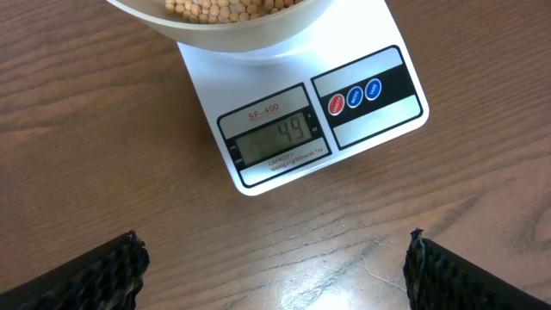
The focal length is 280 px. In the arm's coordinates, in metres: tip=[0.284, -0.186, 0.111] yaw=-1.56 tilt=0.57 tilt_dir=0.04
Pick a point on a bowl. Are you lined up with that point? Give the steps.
Bowl: pixel (247, 35)
Where the gripper would land: (279, 216)
Gap right in the picture ≈ -0.014 m
Gap up in the picture ≈ 0.092 m
Picture right, in the arm's axes = (cos(yaw), sin(yaw)) = (cos(-1.56), sin(-1.56)) = (0.011, -1.000)
Picture up, in the arm's axes = (-sin(yaw), cos(yaw)) = (1.000, 0.011)
Move = gap right × picture right + gap up × picture up = -0.014 × (0.011, -1.000) + 0.092 × (1.000, 0.011) = (0.092, 0.015) m
Target = tip + move = (0.284, -0.186) + (0.092, 0.015) = (0.376, -0.171) m
Length of the move = √(0.092² + 0.015²) = 0.093 m
Lined up (within 0.02 m)? 0.093 ≥ 0.02, so no
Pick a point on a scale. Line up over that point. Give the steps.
Scale: pixel (308, 99)
Where the gripper would land: (279, 216)
Gap right in the picture ≈ 0.021 m
Gap up in the picture ≈ 0.085 m
Picture right, in the arm's axes = (cos(yaw), sin(yaw)) = (cos(-1.56), sin(-1.56)) = (0.011, -1.000)
Picture up, in the arm's axes = (-sin(yaw), cos(yaw)) = (1.000, 0.011)
Move = gap right × picture right + gap up × picture up = 0.021 × (0.011, -1.000) + 0.085 × (1.000, 0.011) = (0.085, -0.020) m
Target = tip + move = (0.284, -0.186) + (0.085, -0.020) = (0.369, -0.206) m
Length of the move = √(0.085² + (-0.020)²) = 0.087 m
Already lined up (within 0.02 m)? 0.087 ≥ 0.02, so no
